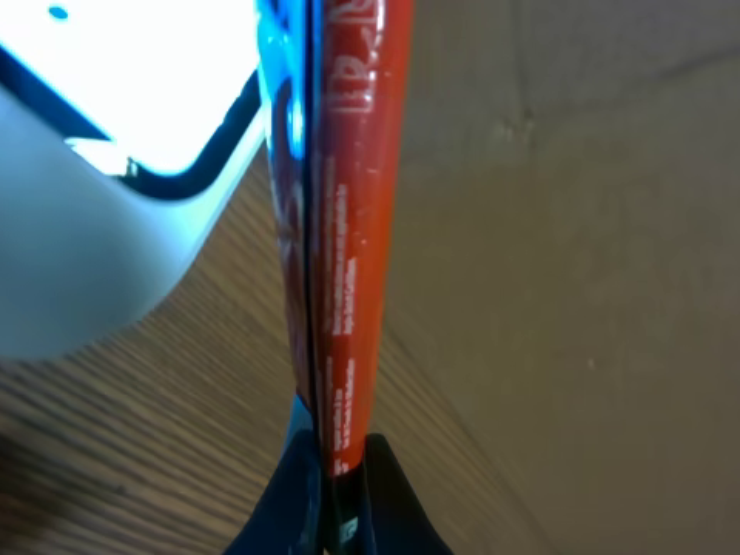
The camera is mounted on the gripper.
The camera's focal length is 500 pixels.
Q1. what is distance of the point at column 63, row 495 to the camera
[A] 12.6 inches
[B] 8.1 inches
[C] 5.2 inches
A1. C

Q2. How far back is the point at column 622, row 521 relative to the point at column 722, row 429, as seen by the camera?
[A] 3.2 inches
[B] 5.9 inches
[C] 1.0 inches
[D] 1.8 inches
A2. B

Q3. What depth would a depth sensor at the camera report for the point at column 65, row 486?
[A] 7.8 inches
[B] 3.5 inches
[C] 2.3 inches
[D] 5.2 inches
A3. D

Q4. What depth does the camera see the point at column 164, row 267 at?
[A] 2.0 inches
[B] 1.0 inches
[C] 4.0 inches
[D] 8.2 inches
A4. C

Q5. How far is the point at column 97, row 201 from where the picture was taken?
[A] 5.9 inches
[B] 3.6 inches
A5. B

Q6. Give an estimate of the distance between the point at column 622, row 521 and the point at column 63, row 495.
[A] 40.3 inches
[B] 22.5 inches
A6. B

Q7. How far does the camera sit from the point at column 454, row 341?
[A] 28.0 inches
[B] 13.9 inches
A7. B

